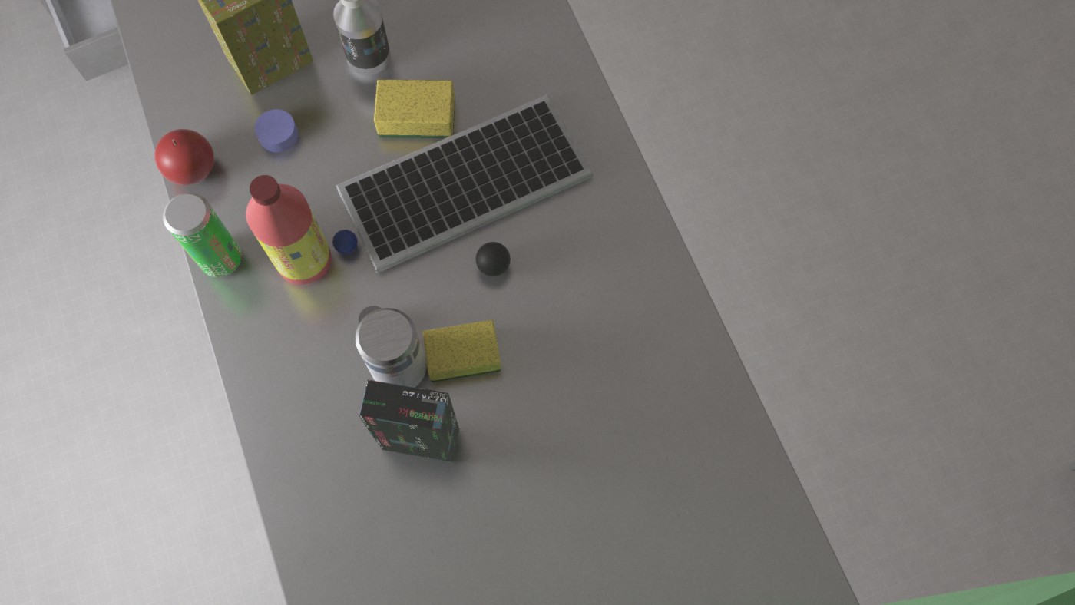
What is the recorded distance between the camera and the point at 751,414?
3.797 ft

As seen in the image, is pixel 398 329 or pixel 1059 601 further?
pixel 398 329

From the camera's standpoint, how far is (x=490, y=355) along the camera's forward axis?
114.6 cm

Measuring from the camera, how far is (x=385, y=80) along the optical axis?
1.264m

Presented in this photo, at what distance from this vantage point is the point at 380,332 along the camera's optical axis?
41.79 inches

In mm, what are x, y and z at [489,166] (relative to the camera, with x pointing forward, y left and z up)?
(1253, 61, 173)

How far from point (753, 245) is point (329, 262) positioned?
116.4cm

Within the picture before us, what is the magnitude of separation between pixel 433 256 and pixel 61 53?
1.528 m

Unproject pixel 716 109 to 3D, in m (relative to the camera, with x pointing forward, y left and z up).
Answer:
(2.238, -0.407, 0.441)

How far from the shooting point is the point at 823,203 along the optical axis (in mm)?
2157

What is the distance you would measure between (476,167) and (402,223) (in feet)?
0.392

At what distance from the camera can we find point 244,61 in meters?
1.239

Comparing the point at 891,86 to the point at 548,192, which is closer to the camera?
the point at 548,192

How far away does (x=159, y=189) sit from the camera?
2159mm

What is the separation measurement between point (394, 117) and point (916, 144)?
142.0cm

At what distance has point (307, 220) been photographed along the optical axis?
1.098 metres

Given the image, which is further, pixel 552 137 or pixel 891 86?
pixel 891 86
